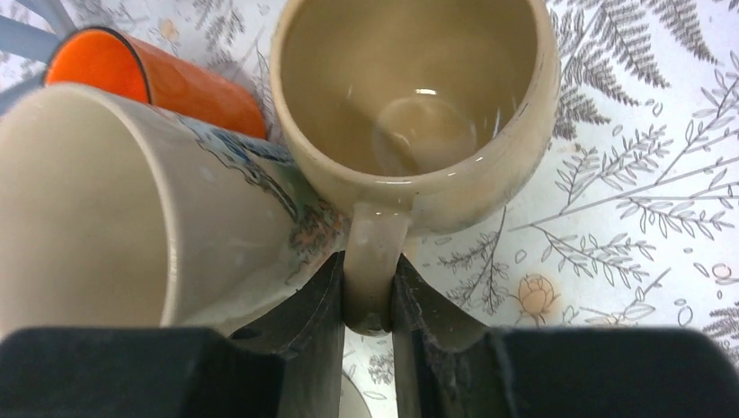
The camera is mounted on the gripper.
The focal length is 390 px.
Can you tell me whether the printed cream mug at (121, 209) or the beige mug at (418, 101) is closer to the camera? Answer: The printed cream mug.
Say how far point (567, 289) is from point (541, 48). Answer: Approximately 12.3cm.
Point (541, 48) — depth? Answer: Approximately 10.4cm.
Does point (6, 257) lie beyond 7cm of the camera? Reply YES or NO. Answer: YES.
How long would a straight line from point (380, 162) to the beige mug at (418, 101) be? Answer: Approximately 3.4cm.
